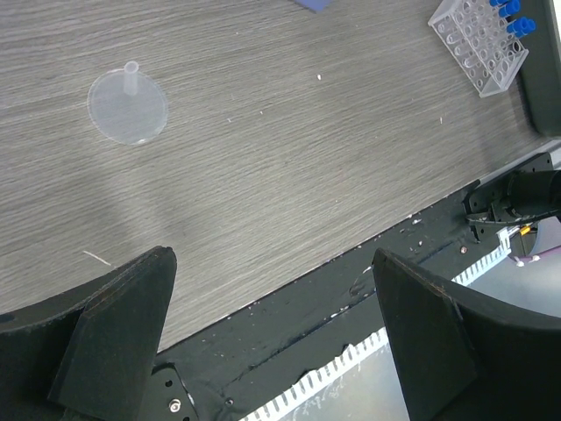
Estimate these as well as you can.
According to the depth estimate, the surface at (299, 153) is 361 millimeters from the camera.
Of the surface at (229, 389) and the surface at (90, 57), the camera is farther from the surface at (229, 389).
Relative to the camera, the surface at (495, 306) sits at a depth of 83 millimeters.
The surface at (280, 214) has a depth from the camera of 354 millimeters.
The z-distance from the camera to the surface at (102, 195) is 286 millimeters.
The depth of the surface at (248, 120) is 337 millimeters.
